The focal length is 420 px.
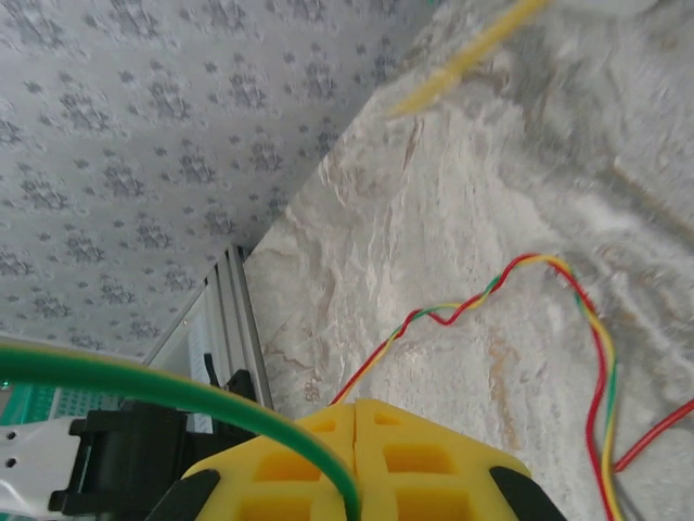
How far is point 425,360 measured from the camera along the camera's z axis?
295 millimetres

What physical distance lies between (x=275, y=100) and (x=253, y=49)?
0.061m

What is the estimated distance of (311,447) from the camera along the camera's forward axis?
6.2 cm

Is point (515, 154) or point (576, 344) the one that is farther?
point (515, 154)

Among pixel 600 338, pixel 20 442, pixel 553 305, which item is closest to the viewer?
pixel 600 338

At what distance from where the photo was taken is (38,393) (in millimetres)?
566

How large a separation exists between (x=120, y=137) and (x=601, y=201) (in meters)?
0.473

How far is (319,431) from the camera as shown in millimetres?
76

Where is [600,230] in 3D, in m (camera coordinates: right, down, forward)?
(0.142, -0.017, 0.238)

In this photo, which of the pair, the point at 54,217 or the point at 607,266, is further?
the point at 54,217

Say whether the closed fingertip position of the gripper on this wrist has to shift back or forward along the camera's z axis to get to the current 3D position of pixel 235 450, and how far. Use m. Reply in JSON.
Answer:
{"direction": "back", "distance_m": 0.024}

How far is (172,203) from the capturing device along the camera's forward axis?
0.543 meters

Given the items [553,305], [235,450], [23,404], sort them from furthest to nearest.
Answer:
[23,404]
[553,305]
[235,450]

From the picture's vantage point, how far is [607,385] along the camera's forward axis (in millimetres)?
209

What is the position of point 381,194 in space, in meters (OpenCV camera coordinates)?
(0.030, -0.062, 0.395)

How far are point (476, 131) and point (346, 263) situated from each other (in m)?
0.160

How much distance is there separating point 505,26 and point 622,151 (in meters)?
0.170

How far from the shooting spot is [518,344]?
0.250 m

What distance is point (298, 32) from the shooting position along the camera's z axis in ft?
1.520

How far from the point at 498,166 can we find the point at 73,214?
485 mm

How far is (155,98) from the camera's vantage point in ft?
1.503

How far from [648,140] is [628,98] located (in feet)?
0.113

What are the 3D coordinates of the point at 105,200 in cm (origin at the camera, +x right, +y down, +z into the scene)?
(-29.5, -7.4, 51.1)

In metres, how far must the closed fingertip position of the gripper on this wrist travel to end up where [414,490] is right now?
0.036

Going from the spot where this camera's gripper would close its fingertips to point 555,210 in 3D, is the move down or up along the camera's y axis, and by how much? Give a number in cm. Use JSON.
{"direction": "up", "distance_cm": 6.7}

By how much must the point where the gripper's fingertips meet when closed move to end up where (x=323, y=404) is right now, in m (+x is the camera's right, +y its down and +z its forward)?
(-0.022, 0.085, 0.262)
